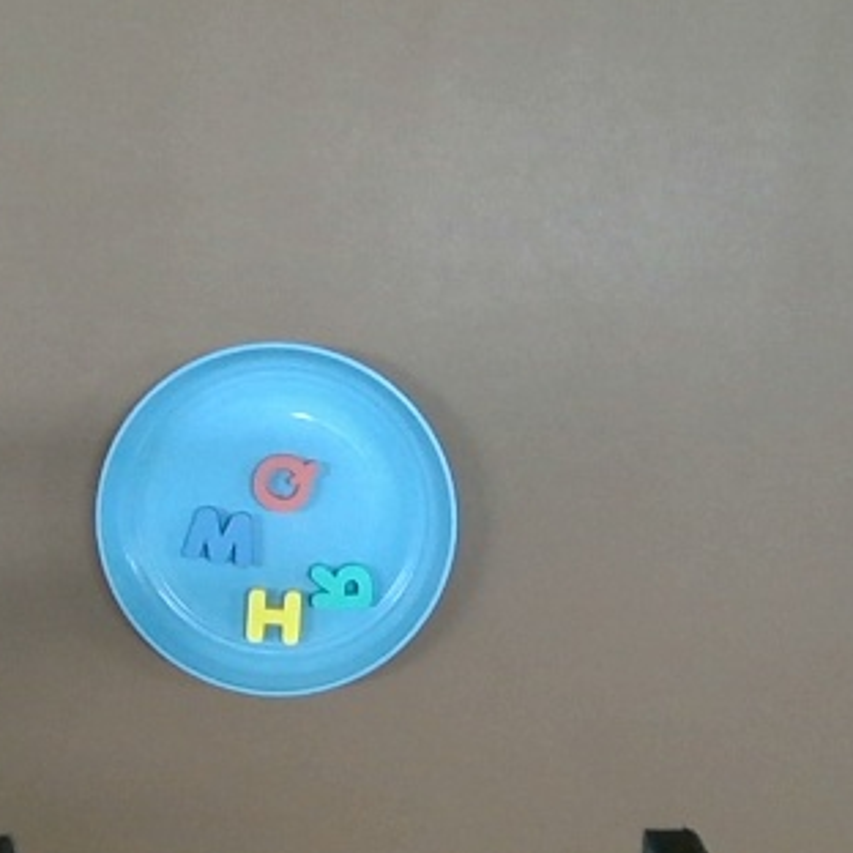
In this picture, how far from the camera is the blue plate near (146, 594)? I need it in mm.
591 mm
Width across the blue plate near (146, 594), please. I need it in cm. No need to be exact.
20 cm
